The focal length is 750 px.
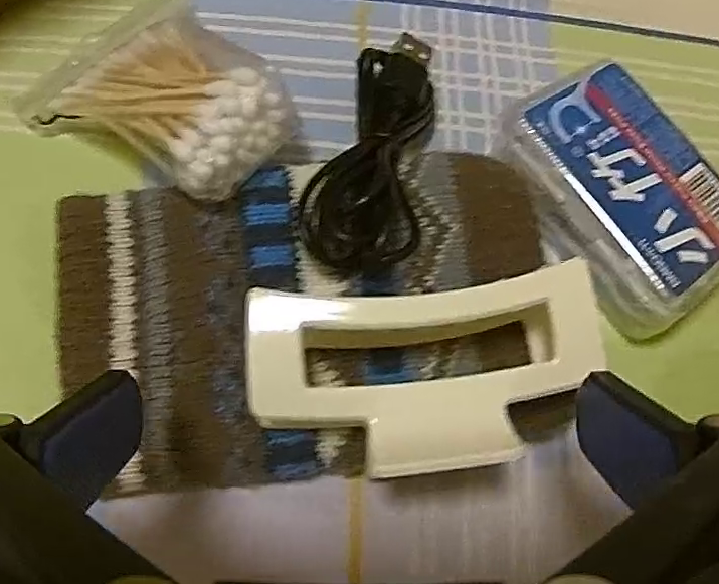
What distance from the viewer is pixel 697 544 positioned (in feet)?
0.24

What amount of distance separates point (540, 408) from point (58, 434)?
12.5 centimetres

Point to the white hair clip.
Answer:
(431, 366)

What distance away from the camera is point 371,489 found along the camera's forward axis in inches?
7.98

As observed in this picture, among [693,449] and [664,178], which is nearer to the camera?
[693,449]

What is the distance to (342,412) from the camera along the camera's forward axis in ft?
0.56

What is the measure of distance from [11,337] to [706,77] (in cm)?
27.4

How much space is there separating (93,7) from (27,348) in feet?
0.43

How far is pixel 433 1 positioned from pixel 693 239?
0.439 ft

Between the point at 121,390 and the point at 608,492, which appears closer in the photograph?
the point at 121,390

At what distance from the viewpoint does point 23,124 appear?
9.03 inches

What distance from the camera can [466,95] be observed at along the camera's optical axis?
257 millimetres

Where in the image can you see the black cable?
[371,185]

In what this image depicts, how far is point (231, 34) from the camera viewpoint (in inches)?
9.96

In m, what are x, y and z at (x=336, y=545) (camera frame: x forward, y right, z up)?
(0.196, -0.006, -0.069)

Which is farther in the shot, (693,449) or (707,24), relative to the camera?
(707,24)

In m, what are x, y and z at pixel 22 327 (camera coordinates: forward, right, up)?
(0.206, -0.099, -0.012)

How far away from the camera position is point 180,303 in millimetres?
196

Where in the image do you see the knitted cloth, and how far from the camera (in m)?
(160,265), 0.200 m

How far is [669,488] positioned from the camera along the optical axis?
0.270 feet
